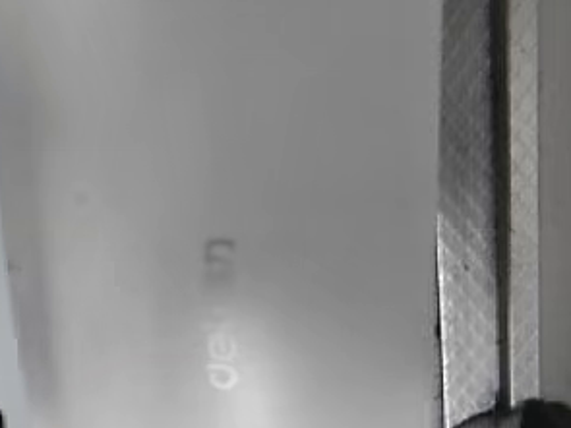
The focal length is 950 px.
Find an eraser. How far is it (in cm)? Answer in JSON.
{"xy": [208, 231], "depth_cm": 13.5}
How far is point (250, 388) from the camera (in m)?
0.142
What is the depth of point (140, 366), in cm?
14.2
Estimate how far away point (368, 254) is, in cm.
13.5
